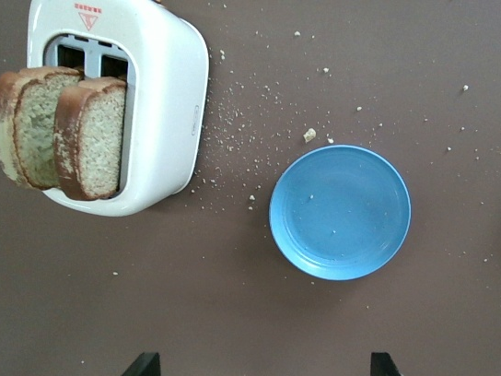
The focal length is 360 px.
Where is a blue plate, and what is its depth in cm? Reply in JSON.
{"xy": [340, 206], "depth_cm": 51.6}
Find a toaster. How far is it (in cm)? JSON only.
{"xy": [133, 41], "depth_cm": 32.0}
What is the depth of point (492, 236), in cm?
52.4
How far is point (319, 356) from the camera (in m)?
0.60
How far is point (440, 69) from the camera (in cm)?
45.9
